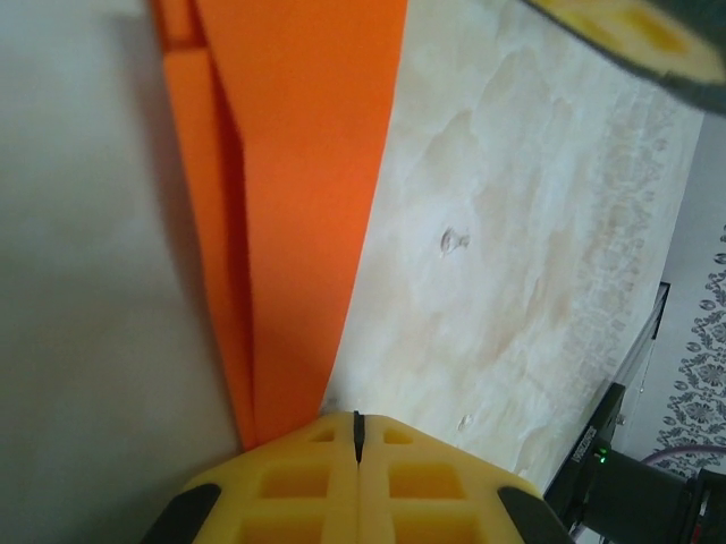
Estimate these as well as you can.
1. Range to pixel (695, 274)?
I'd say 51.7 centimeters.
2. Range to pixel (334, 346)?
I'd say 8.3 centimeters.
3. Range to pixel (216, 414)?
I'd say 7.0 centimeters.
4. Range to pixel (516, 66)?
I'd say 11.4 centimeters.
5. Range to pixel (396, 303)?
I'd say 10.1 centimeters.
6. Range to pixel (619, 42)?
I'd say 6.1 centimeters.
